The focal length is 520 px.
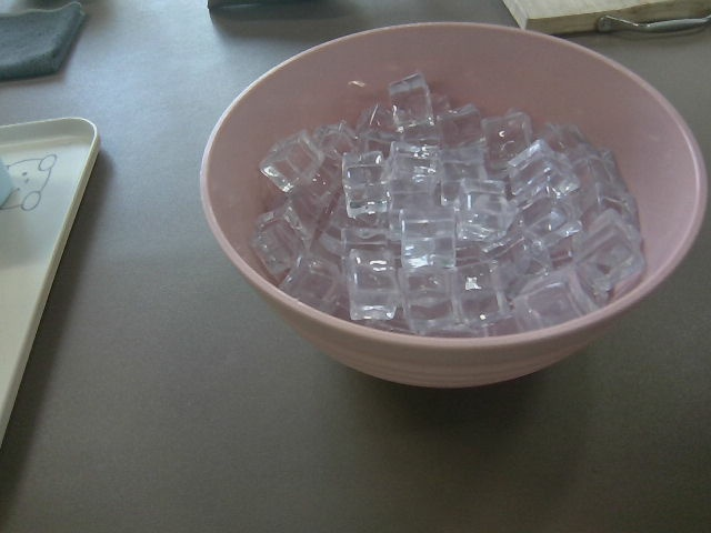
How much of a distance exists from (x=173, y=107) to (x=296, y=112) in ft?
0.66

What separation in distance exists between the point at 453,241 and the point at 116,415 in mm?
184

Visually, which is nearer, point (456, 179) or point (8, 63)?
point (456, 179)

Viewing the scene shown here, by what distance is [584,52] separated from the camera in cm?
24.9

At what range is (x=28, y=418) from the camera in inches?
10.09

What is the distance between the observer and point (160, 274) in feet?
1.01

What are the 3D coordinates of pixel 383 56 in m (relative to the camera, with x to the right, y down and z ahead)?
(0.015, -0.115, 0.279)

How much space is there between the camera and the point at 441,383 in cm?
19.1

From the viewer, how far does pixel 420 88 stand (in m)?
0.28

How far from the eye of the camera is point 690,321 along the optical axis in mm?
263

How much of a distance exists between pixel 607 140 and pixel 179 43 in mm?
407

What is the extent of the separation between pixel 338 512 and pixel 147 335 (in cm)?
14.1

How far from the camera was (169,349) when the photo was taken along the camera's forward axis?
10.88 inches

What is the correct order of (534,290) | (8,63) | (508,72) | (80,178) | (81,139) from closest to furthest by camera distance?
1. (534,290)
2. (508,72)
3. (80,178)
4. (81,139)
5. (8,63)

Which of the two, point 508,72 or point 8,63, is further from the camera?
point 8,63

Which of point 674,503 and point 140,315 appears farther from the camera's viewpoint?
point 140,315

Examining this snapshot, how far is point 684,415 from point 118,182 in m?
0.37

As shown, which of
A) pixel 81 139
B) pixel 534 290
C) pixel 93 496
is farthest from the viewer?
pixel 81 139

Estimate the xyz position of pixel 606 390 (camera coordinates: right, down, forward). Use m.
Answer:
(0.118, 0.057, 0.243)

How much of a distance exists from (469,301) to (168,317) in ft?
0.56

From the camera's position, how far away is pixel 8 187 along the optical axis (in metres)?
0.36

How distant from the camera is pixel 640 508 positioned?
0.21m

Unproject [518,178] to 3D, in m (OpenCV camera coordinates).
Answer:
(0.078, -0.044, 0.249)
